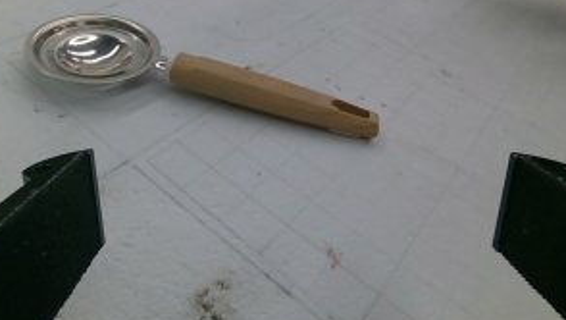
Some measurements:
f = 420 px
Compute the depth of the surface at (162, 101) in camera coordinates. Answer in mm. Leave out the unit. 228
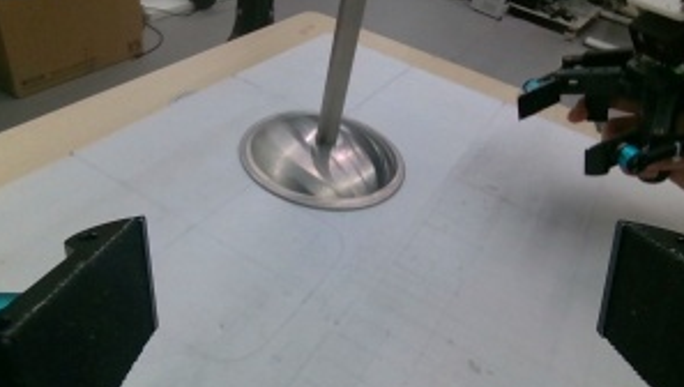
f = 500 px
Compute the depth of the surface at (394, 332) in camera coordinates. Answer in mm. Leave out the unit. 313
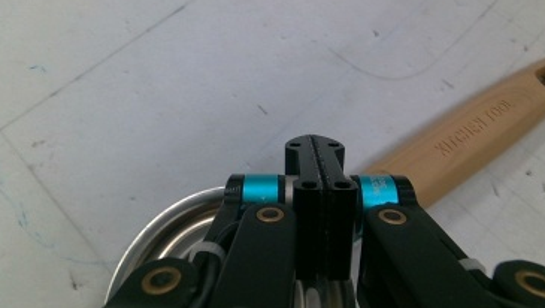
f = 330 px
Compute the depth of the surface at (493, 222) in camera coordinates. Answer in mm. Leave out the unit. 118
